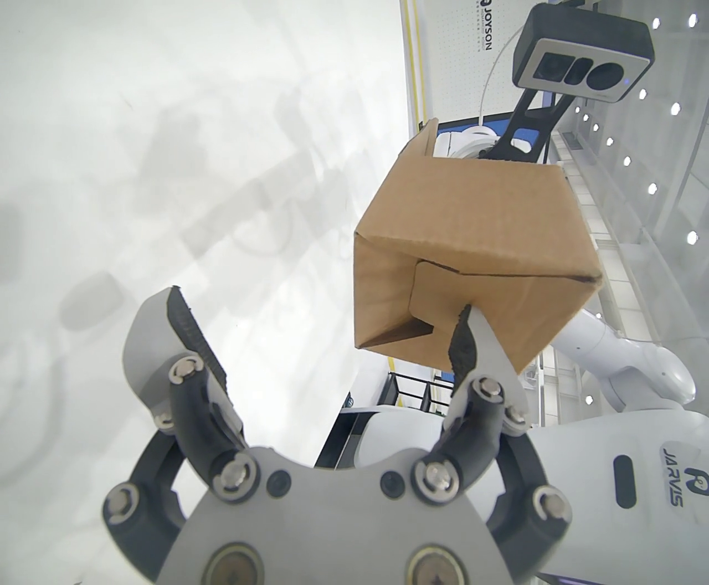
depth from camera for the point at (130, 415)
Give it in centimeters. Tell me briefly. Seen from the camera, the point at (130, 415) lies at a depth of 16cm.
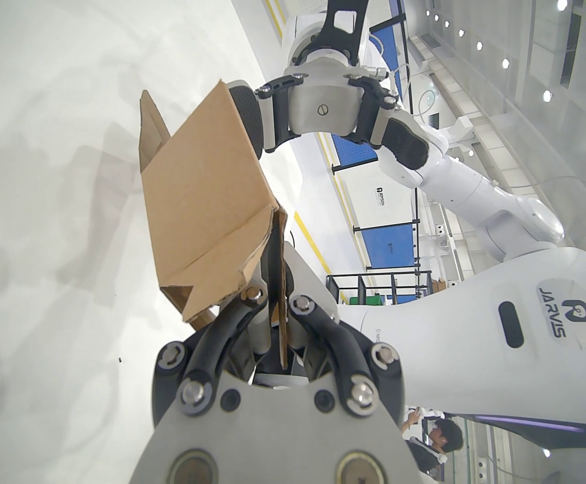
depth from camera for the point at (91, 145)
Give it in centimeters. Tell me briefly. Seen from the camera, the point at (91, 145) lies at a depth of 20cm.
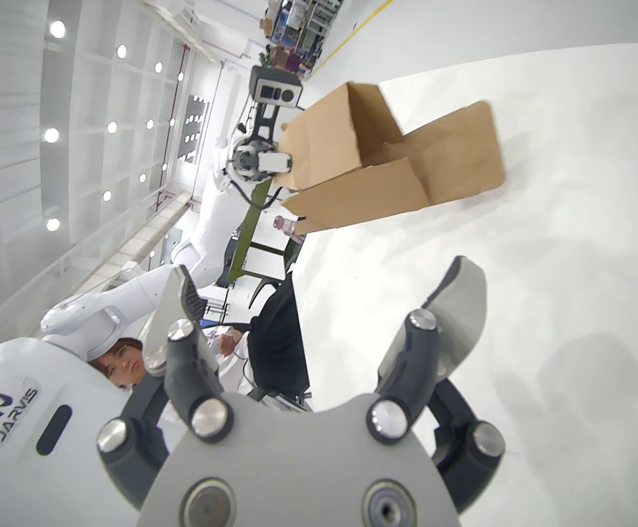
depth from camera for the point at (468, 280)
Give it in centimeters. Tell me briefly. Seen from the camera, the point at (468, 280) lies at a depth of 8cm.
